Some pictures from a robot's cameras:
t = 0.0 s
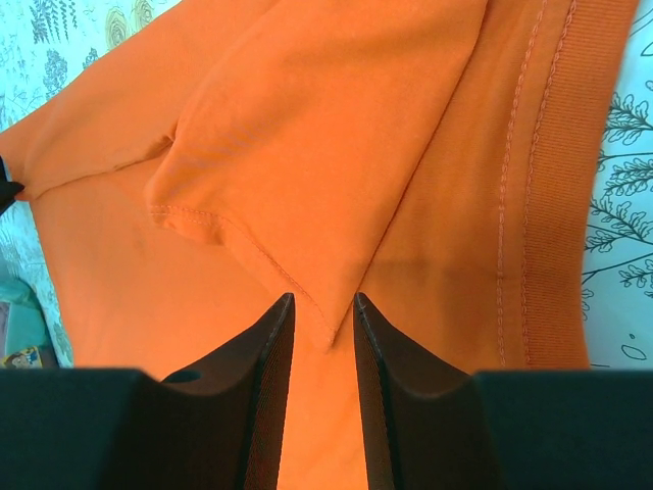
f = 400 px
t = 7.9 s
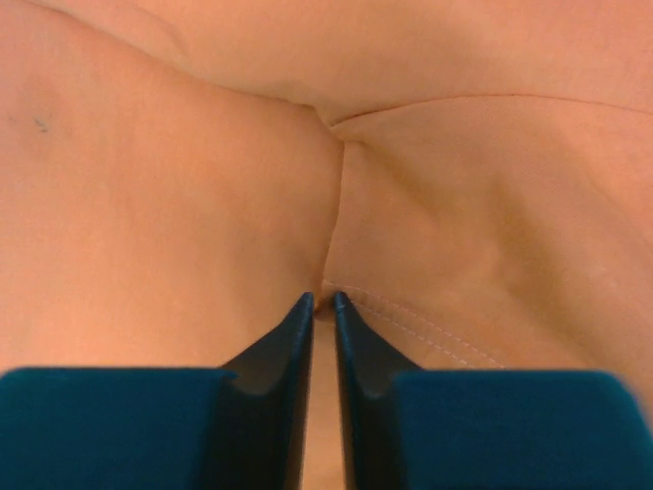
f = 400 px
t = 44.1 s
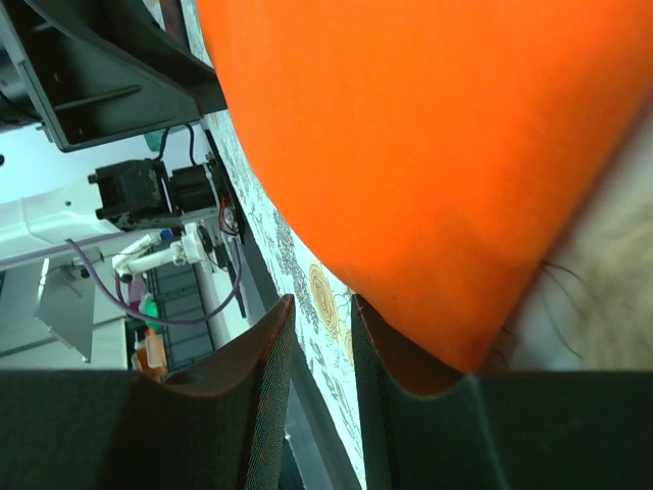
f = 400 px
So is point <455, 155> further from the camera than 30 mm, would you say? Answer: yep
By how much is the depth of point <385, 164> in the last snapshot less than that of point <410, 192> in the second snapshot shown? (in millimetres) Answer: 34 mm
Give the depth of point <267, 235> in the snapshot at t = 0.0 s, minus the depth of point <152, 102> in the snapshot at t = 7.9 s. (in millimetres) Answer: 84 mm
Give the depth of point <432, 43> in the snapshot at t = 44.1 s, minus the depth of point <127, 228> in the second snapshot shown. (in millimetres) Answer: -86 mm
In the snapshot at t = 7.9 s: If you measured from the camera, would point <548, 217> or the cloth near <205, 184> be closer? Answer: point <548, 217>
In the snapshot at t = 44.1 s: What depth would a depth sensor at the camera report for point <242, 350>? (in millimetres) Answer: approx. 90 mm
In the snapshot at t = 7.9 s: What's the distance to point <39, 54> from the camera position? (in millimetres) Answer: approx. 143 mm
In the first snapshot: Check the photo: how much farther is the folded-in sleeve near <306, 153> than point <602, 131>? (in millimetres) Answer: approx. 72 mm
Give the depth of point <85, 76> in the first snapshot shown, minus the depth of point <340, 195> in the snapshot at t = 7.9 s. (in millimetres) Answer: 166 mm
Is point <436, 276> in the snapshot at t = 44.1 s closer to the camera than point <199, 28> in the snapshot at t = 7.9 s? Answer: yep
